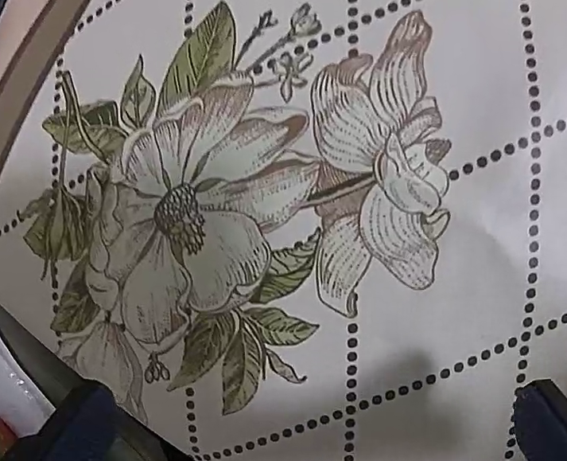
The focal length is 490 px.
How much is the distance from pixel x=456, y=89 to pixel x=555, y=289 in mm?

70

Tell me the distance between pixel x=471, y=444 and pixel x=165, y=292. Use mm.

117

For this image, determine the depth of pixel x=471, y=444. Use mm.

144

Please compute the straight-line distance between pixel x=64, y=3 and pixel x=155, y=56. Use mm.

53

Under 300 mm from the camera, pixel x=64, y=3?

yes

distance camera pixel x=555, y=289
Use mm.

135

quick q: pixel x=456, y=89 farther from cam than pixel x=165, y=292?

no

